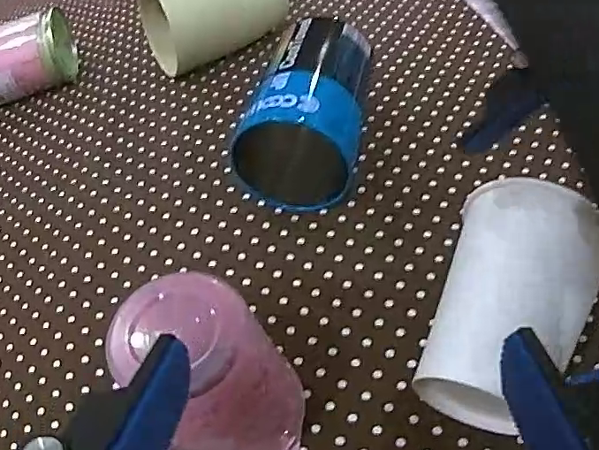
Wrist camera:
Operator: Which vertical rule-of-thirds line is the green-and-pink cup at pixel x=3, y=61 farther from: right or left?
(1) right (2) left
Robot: 1
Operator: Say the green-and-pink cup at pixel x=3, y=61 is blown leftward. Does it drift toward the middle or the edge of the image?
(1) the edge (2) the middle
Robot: 1
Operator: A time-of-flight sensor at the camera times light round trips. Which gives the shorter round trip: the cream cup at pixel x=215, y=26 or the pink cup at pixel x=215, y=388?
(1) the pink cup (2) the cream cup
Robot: 1
